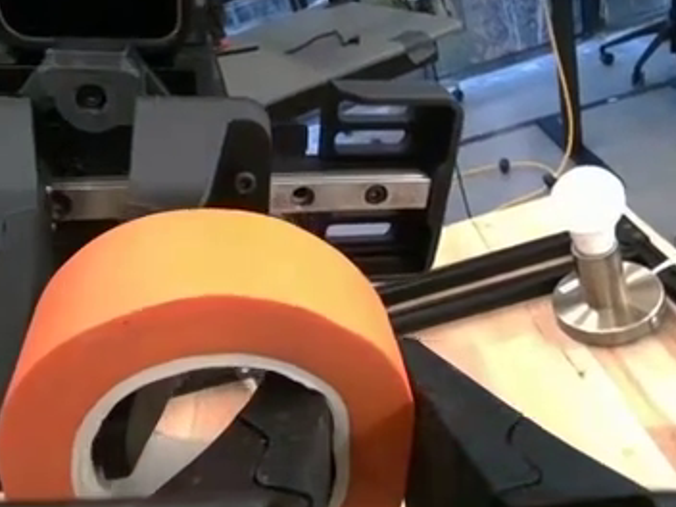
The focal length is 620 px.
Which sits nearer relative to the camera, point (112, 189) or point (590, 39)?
point (112, 189)

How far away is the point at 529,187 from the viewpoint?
2494 millimetres

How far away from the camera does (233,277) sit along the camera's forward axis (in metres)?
0.078

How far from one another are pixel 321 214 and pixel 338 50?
1.040 metres

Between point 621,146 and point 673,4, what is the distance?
0.707 meters

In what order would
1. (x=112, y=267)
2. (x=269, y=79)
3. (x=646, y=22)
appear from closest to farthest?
(x=112, y=267) < (x=269, y=79) < (x=646, y=22)

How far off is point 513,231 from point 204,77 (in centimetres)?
64.3

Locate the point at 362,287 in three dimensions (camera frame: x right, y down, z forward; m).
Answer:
(0.004, 0.005, 0.096)

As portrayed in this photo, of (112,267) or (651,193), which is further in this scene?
(651,193)

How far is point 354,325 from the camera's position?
0.083 m

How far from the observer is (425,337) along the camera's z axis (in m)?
0.645

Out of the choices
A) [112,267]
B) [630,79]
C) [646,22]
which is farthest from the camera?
[646,22]

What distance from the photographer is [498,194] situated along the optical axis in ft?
8.252

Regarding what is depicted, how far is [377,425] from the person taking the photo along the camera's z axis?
3.36 inches

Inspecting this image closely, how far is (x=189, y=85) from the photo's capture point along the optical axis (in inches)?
6.18

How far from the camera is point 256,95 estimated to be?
1.070 meters

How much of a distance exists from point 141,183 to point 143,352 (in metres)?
0.056

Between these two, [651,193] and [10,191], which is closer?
[10,191]

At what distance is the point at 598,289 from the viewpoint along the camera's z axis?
1.884ft

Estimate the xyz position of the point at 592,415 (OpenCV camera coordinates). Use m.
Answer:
(0.207, 0.132, 0.514)

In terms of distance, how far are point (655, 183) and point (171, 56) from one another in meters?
2.437

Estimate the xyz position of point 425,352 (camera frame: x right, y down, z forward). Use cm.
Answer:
(1.4, 1.6, 9.9)

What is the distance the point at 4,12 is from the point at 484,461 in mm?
140
